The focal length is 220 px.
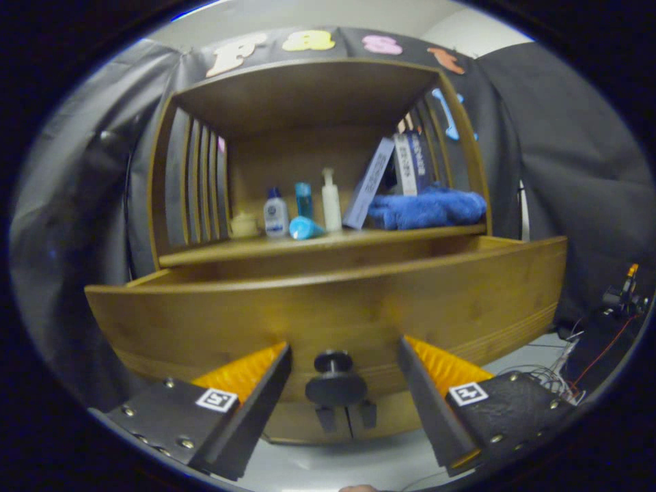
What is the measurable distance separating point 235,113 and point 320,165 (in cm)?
29.9

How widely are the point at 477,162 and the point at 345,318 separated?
0.343 metres

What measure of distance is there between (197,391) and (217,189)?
56.3 cm

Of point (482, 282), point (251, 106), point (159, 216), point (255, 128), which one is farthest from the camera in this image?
point (255, 128)

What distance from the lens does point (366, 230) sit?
0.395 m

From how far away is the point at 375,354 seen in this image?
14.4 cm

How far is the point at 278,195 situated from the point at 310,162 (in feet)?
0.549

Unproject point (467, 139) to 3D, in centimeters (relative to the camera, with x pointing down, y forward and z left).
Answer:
(-21.6, 28.7, -23.3)

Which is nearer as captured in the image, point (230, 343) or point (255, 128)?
point (230, 343)

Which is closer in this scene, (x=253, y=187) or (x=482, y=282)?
(x=482, y=282)

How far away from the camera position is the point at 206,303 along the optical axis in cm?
13.7

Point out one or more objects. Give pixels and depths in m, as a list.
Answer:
- folded blue towel [428,208]: 0.290 m
- slatted side wall [193,181]: 0.412 m
- countertop [309,243]: 0.294 m

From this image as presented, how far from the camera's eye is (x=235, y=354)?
0.470ft

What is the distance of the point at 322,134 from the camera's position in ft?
1.970

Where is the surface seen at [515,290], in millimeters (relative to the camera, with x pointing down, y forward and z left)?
(43, 144, -166)

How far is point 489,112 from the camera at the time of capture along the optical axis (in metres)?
0.637

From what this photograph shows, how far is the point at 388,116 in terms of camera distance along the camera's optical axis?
529mm

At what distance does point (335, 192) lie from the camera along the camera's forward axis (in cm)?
57.0
